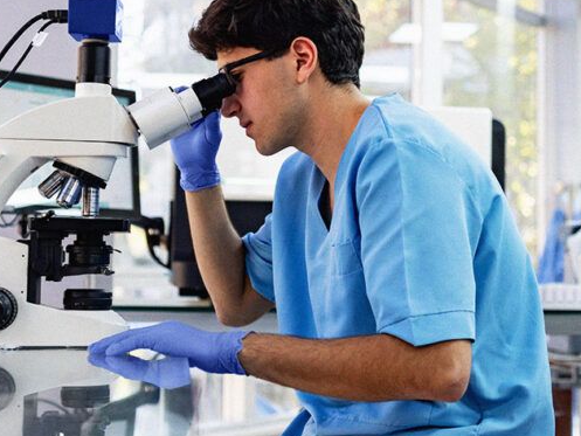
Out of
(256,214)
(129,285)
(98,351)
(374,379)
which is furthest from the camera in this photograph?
(129,285)

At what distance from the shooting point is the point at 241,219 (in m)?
2.62

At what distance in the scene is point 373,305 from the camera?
106 centimetres

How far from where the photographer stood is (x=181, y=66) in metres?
3.94

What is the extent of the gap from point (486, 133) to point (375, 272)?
161cm

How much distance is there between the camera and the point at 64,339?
157 centimetres

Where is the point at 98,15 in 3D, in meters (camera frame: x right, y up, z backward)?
(-0.28, 0.30, -1.38)

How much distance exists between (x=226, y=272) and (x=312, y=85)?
1.39 ft

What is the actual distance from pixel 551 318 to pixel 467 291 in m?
1.58

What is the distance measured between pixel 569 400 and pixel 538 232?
0.76 m

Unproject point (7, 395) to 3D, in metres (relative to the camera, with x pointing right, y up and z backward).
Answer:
(-0.32, -0.20, -1.07)

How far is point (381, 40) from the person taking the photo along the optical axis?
4.13 meters

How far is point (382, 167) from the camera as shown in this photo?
1105mm

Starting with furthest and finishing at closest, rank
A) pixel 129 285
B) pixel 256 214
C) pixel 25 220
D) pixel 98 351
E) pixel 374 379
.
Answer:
pixel 129 285 > pixel 256 214 > pixel 25 220 > pixel 98 351 > pixel 374 379

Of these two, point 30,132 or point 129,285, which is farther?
point 129,285

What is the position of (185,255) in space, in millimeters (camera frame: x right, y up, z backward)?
(-290, -104, -2610)

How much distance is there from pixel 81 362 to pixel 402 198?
0.57m

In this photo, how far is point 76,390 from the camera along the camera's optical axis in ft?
3.60

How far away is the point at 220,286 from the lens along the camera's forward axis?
1.60 metres

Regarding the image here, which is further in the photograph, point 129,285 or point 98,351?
point 129,285

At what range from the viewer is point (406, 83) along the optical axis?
412cm

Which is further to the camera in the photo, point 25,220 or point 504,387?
point 25,220

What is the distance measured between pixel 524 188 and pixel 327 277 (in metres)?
3.19
